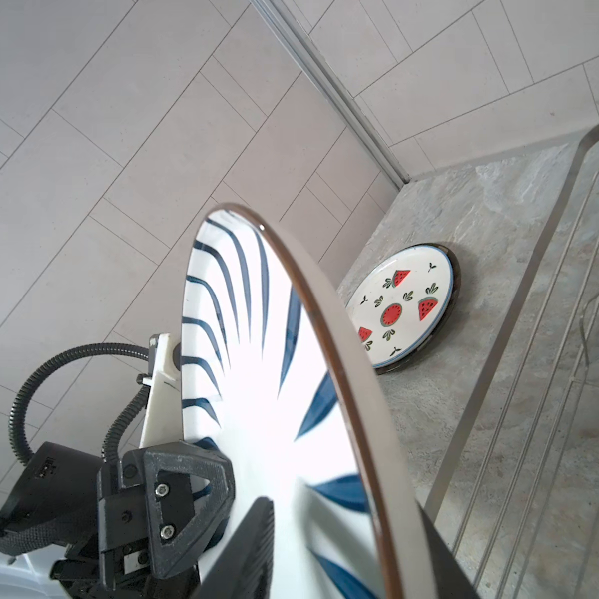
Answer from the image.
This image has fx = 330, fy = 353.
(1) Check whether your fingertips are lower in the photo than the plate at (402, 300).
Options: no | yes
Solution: yes
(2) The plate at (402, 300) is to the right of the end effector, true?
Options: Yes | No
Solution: Yes
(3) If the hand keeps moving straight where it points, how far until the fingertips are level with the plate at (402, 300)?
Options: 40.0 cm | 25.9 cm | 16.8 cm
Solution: 40.0 cm
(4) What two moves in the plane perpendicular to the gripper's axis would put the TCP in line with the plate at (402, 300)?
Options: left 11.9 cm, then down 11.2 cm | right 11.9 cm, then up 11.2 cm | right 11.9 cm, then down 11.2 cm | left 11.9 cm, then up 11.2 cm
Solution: right 11.9 cm, then down 11.2 cm
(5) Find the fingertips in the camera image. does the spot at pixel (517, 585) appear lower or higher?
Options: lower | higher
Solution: lower
